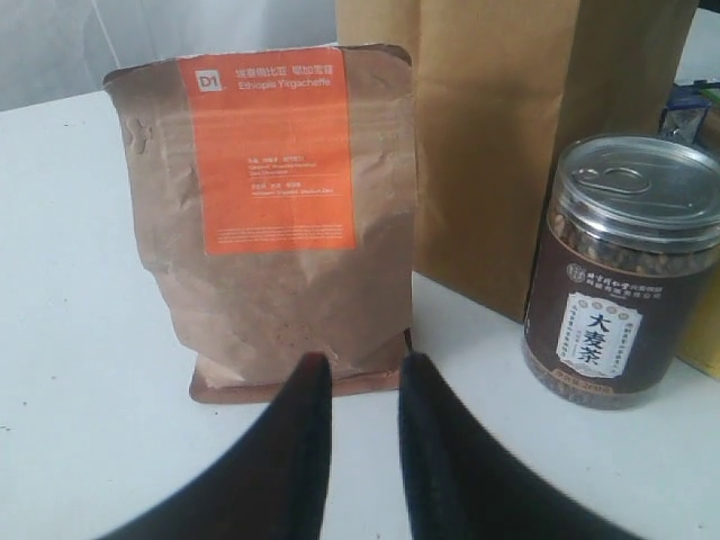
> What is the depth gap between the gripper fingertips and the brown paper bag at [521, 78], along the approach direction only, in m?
0.161 m.
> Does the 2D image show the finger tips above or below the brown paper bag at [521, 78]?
The finger tips appear below the brown paper bag at [521, 78] in the 2D image.
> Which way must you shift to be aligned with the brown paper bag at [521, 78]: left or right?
right
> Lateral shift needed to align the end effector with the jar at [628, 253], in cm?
Something like 10.7 cm to the right.
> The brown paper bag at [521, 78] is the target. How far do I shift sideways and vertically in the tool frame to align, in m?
You'd move 0.072 m to the right and 0.054 m up.
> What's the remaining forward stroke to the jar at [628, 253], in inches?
Still 4.3 in.
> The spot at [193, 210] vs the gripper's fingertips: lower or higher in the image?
In the image, the spot at [193, 210] appears higher than the gripper's fingertips.
